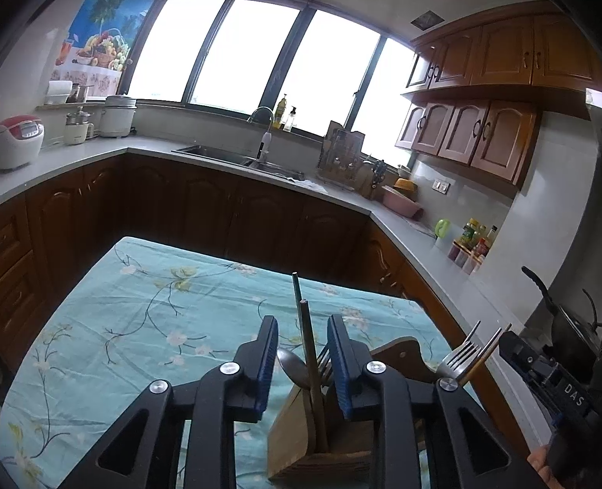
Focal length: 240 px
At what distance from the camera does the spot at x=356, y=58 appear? 154.8 centimetres.
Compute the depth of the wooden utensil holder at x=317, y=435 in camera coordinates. 13.7 centimetres.
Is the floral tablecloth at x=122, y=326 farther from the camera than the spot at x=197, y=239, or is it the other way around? The spot at x=197, y=239.
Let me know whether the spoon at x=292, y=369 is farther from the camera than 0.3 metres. Nope.
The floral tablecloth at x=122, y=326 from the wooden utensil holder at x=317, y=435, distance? 31.3 centimetres.
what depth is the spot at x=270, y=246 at 145.8 centimetres.
